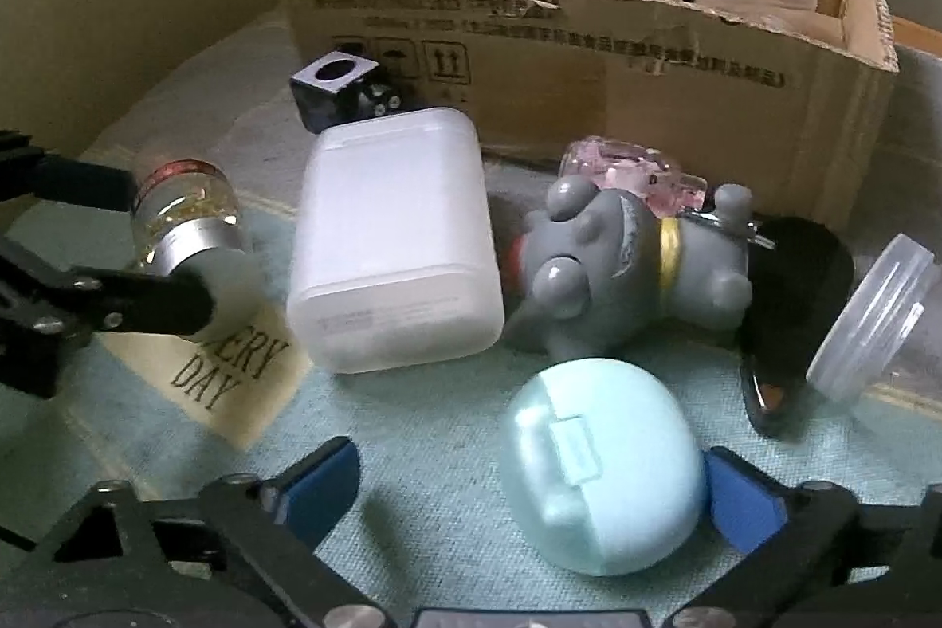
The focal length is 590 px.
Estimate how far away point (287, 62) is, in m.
0.329
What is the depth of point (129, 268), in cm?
22.2
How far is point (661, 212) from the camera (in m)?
0.193
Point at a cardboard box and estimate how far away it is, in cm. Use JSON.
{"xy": [774, 111], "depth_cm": 17.8}
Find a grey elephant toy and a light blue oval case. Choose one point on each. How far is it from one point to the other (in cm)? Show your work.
Grey elephant toy: at (597, 266), depth ~ 15.7 cm
Light blue oval case: at (601, 468), depth ~ 12.5 cm
Difference in the image plane ~ 4.6 cm
Depth difference = 15.7 - 12.5 = 3.2 cm
Straight-line distance = sqrt(difference in the image plane**2 + depth difference**2) = sqrt(4.6**2 + 3.2**2) = 5.6 cm
